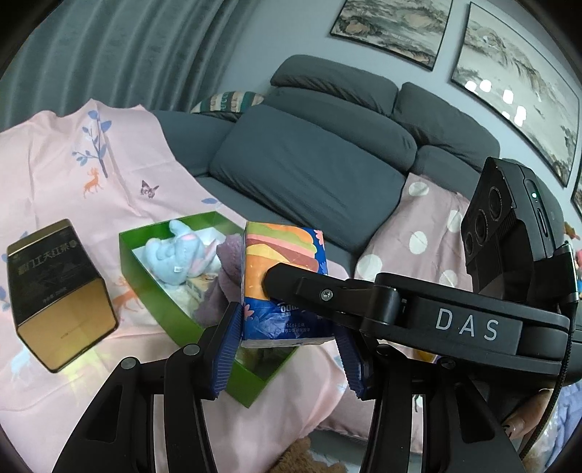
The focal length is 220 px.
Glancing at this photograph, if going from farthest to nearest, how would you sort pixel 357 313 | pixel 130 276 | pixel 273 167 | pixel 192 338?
1. pixel 273 167
2. pixel 130 276
3. pixel 192 338
4. pixel 357 313

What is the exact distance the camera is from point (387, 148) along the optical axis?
2.375 ft

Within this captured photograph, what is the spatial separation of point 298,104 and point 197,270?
0.819m

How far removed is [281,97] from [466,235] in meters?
0.960

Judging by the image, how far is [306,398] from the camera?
25.0cm

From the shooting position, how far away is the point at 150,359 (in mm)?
200

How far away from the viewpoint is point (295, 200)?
675mm

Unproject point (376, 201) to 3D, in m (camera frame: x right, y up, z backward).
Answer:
(0.269, 0.144, -0.643)

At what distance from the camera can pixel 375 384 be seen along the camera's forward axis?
0.061m

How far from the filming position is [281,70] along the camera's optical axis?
0.790 m

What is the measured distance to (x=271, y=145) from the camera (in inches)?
28.00

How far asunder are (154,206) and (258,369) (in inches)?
16.83

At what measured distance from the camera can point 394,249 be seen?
573mm

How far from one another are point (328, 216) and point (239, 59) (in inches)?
48.34

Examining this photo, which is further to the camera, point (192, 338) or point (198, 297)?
point (198, 297)

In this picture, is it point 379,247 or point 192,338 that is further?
point 379,247

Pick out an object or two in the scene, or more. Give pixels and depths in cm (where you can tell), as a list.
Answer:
- green box (152, 291): 21.8 cm
- light blue plush toy (178, 254): 26.7 cm
- polka-dot blanket (429, 233): 58.4 cm
- grey sofa (327, 145): 70.6 cm
- pink printed cloth (65, 174)

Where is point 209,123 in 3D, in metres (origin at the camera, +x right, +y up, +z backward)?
(-0.330, 0.520, -0.782)
